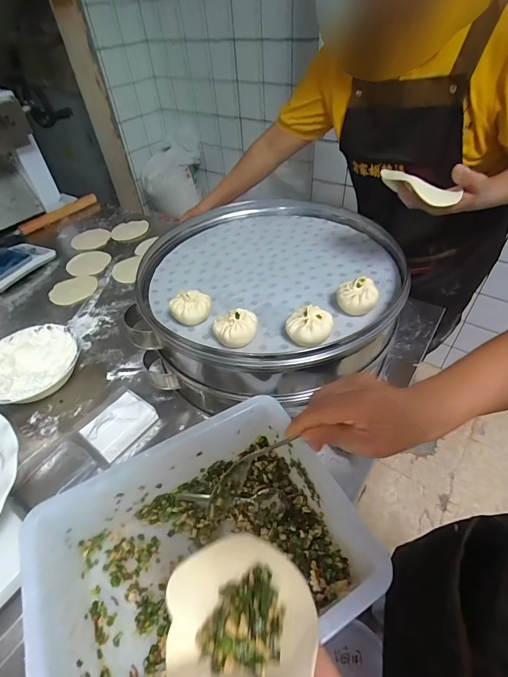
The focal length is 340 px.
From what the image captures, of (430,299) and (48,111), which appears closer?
(430,299)

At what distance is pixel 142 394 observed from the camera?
67.6 cm

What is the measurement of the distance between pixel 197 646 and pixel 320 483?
0.749 ft

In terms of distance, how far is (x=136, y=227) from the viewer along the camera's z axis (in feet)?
3.75

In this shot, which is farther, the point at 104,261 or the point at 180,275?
the point at 104,261

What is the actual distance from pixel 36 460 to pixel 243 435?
35.2cm

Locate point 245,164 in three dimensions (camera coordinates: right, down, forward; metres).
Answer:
(-0.022, -0.437, 0.860)

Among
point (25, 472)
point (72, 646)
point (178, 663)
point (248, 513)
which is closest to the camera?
point (178, 663)

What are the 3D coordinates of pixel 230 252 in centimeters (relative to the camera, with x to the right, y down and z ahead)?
(-4.8, -17.8, 70.6)

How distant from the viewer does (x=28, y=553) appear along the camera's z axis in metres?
0.40

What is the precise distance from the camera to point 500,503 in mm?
1216

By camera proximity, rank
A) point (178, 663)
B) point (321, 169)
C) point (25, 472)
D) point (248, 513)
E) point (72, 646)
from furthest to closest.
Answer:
1. point (321, 169)
2. point (25, 472)
3. point (248, 513)
4. point (72, 646)
5. point (178, 663)

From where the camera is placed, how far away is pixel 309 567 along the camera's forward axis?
0.41m

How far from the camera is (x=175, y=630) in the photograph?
0.907 ft

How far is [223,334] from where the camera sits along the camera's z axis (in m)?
0.52

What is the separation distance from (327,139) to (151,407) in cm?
115.2

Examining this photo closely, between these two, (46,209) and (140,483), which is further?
(46,209)

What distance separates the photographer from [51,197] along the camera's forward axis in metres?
1.20

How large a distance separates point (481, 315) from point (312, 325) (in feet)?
3.67

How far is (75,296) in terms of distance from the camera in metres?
0.92

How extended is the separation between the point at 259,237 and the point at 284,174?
959mm

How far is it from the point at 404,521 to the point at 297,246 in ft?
3.38

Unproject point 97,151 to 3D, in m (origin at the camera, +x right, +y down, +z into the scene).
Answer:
(-0.900, -1.076, 1.972)
